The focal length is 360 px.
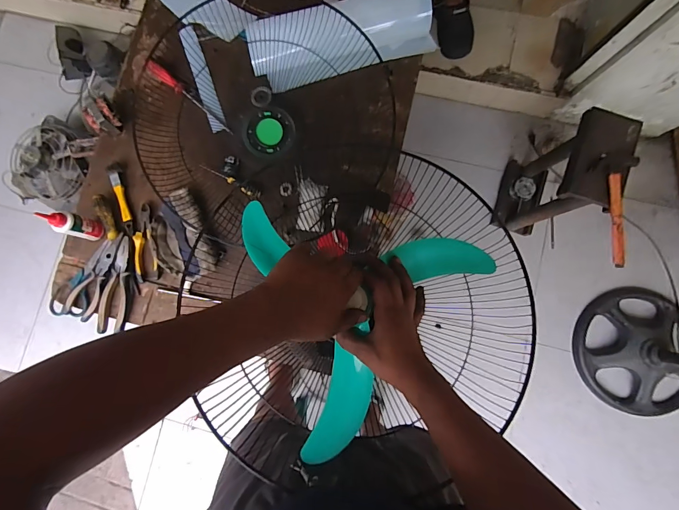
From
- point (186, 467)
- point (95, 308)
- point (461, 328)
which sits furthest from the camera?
point (186, 467)

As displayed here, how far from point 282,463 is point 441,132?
1.316 m

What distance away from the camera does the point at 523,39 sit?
1364 millimetres

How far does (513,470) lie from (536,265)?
4.068ft

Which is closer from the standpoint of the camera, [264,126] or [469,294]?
[469,294]

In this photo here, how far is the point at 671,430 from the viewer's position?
140.1 centimetres

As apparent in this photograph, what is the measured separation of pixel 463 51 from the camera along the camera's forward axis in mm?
1336

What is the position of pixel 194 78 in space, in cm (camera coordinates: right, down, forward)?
(-31.6, -38.4, 75.6)

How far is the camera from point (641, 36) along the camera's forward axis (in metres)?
1.053

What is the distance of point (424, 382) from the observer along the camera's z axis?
449 millimetres

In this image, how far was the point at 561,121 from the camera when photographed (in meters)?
1.466

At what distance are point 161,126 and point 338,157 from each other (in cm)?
39.6

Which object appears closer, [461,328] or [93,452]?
[93,452]

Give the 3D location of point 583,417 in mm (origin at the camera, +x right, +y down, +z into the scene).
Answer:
(885, 588, 1433)

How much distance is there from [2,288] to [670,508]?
2.560 meters

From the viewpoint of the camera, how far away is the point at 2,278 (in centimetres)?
135.6

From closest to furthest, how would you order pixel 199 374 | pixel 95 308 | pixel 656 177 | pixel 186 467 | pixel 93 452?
1. pixel 93 452
2. pixel 199 374
3. pixel 95 308
4. pixel 186 467
5. pixel 656 177

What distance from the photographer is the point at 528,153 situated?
1461mm

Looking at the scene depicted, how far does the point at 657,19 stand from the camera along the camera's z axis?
0.995 m

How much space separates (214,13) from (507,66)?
111.0 centimetres

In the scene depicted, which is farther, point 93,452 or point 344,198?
point 344,198

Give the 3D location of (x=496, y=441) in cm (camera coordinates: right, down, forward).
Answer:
(16.6, 19.8, 41.1)

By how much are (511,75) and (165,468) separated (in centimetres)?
193.0
